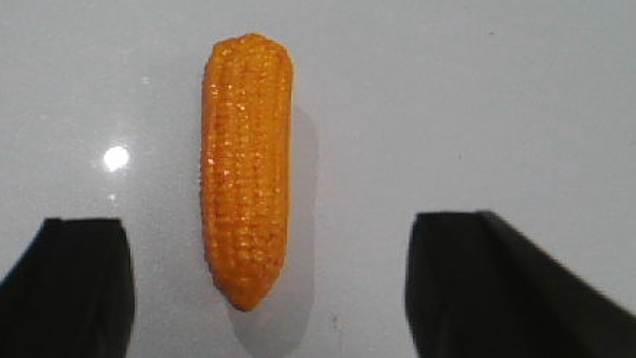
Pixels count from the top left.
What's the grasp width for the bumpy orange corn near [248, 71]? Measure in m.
Maybe 0.039 meters.
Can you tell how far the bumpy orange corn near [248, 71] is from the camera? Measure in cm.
34.4 centimeters.
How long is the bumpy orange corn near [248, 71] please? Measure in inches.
close to 5.2 inches
